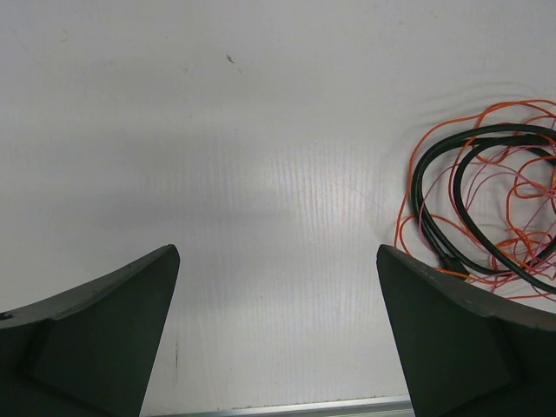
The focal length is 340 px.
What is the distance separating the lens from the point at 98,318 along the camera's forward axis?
0.282ft

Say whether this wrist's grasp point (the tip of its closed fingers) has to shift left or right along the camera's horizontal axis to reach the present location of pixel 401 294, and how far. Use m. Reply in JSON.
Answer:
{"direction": "right", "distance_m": 0.045}

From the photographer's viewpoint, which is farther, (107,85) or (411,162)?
(411,162)

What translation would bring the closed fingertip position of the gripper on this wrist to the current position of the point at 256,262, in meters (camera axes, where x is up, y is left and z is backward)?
(-0.020, 0.016, -0.112)

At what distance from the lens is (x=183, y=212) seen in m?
0.25

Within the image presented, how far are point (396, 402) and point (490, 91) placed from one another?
269mm

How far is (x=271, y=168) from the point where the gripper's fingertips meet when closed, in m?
0.12

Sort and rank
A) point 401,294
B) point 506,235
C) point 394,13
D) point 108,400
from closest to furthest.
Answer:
point 108,400 < point 401,294 < point 394,13 < point 506,235

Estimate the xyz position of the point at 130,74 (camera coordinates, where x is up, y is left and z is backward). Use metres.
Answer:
(0.099, 0.106, -0.240)

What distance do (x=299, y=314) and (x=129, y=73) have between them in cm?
21.8

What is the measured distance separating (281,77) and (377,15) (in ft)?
0.29

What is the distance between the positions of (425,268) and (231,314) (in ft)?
0.60

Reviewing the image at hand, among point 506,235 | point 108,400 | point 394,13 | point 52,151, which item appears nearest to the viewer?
point 108,400

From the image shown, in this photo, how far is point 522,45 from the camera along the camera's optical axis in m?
0.27

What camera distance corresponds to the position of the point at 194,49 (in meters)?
0.24

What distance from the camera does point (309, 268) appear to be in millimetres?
267

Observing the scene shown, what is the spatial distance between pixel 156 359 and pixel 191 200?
0.409 ft

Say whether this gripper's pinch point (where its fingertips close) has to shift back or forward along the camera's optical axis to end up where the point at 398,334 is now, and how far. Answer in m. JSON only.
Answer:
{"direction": "back", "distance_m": 0.024}

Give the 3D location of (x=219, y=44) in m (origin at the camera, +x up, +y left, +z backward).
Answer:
(0.123, 0.044, -0.245)

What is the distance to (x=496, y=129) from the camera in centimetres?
26.7

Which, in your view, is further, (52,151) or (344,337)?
(344,337)

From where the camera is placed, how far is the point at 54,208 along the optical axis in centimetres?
24.1

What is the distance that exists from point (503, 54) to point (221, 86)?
0.746 ft

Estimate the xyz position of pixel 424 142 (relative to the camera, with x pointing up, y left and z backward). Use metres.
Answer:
(0.056, -0.115, -0.270)

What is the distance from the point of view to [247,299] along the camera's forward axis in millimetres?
263

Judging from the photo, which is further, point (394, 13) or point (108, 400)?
point (394, 13)

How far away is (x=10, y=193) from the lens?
0.24 m
